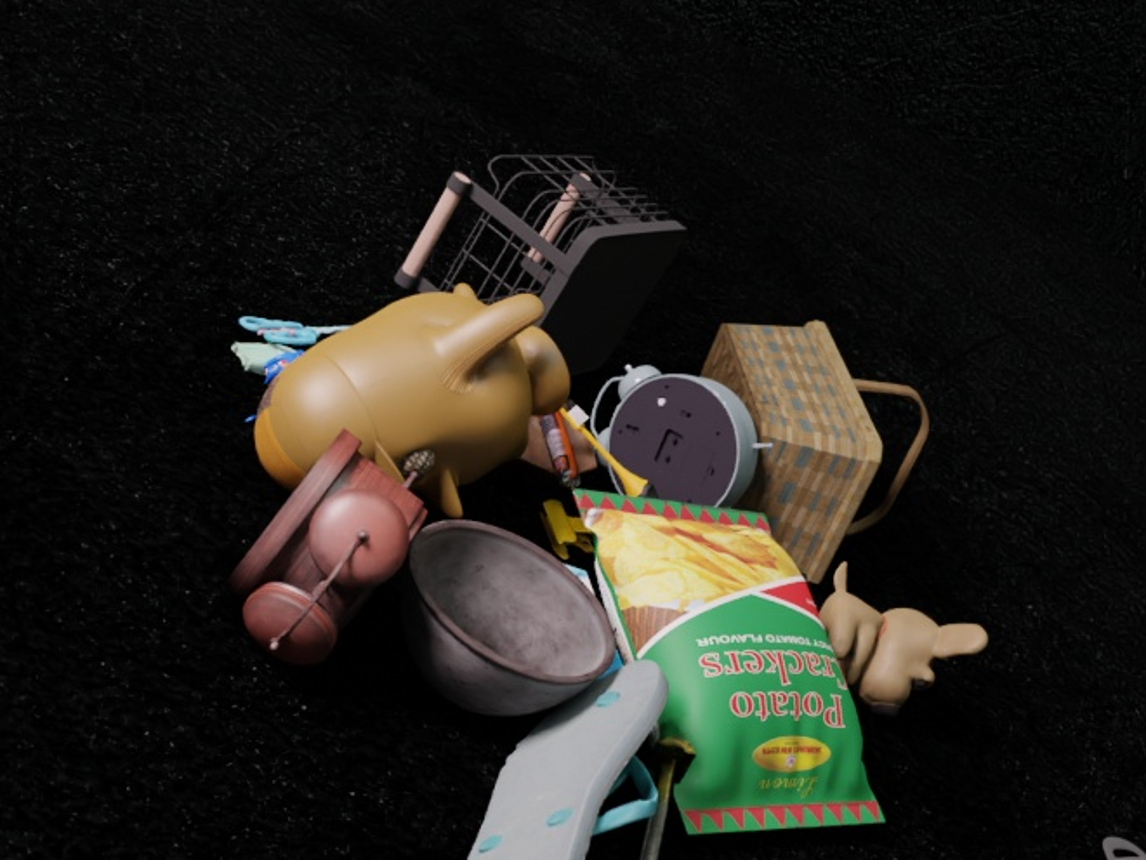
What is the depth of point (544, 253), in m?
1.348
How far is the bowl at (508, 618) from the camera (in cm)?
100.2
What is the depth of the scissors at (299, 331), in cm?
125.5
